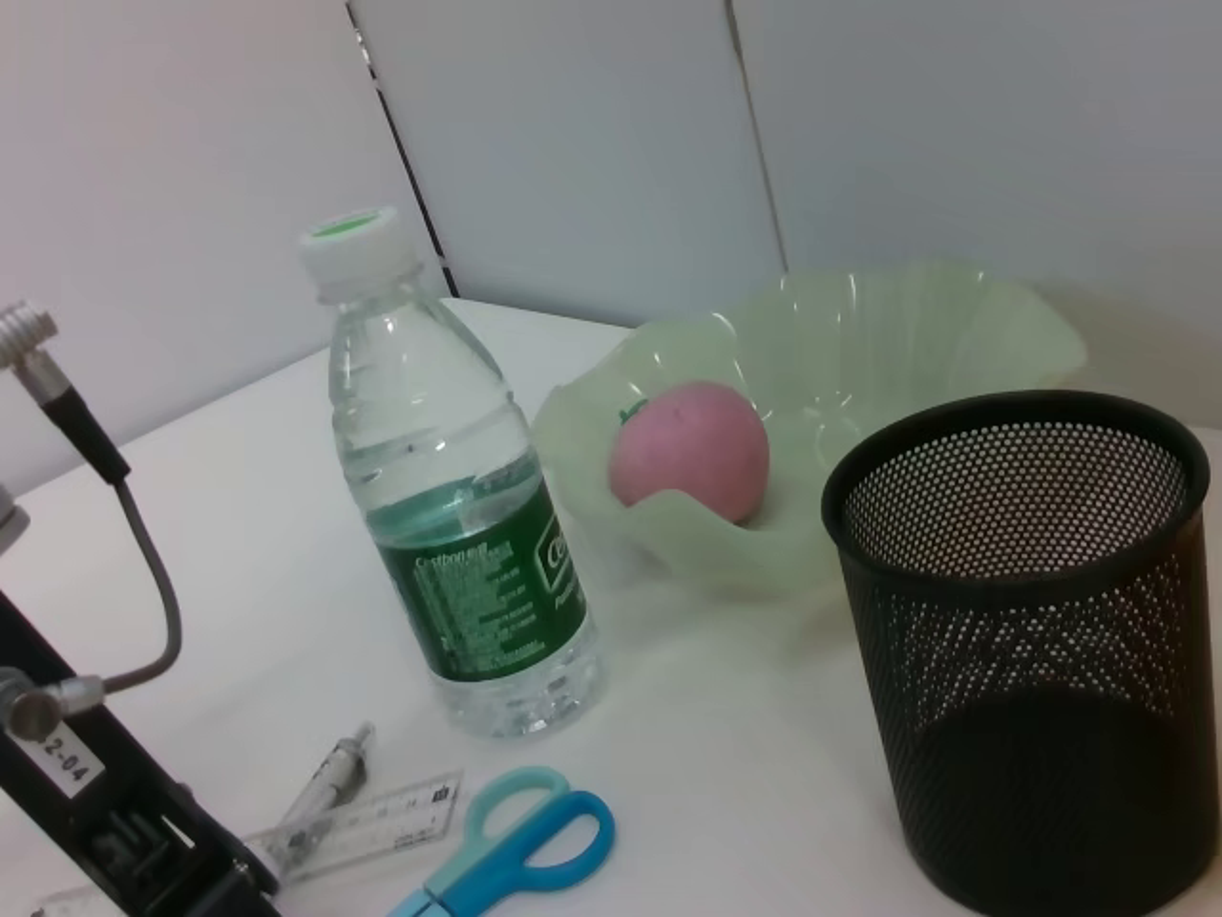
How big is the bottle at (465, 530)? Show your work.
Real size ≈ 17.8 cm
Edge pixels: (351, 216), (538, 731)
Size in the image = √((538 − 351)² + (731 − 216)²) = 548 px
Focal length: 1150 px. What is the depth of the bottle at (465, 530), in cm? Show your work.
Depth = focal length × real size ÷ size in the image = 1150 × 17.8 ÷ 548 = 37.4 cm
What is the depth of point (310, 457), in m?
0.677
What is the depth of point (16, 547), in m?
0.678
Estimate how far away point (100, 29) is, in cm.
73.2
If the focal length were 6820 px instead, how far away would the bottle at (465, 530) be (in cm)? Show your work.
Depth = focal length × real size ÷ size in the image = 6820 × 17.8 ÷ 548 = 221.5 cm
